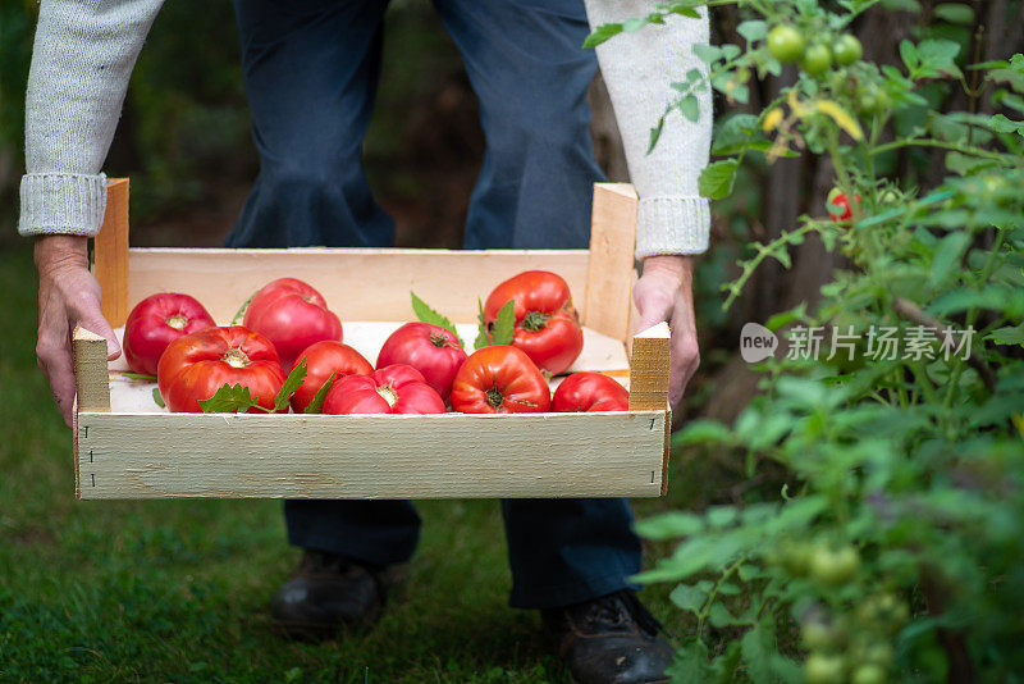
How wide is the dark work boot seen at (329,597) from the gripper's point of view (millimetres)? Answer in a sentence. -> In reality, the dark work boot seen at (329,597) is 89 millimetres wide.
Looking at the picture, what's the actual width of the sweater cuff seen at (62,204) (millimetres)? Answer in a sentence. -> The width of the sweater cuff seen at (62,204) is 72 millimetres.
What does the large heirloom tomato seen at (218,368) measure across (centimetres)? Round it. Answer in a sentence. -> To grasp the large heirloom tomato seen at (218,368), the gripper must open about 10 centimetres.
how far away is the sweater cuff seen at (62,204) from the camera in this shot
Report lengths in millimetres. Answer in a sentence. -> From the viewpoint of this photo, the sweater cuff seen at (62,204) is 1410 millimetres away.
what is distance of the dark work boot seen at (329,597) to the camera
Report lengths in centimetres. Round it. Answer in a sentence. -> Along the camera's viewing axis, the dark work boot seen at (329,597) is 170 centimetres out.
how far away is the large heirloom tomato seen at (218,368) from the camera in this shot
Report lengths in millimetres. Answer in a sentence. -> The range from the camera to the large heirloom tomato seen at (218,368) is 1320 millimetres.
